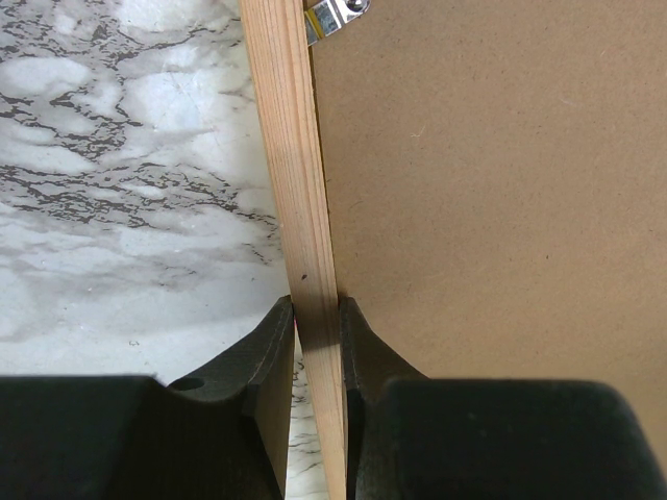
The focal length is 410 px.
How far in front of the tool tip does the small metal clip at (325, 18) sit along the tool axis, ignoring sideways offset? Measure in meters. Roughly 0.040 meters.
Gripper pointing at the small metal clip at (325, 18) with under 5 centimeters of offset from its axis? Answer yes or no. No.
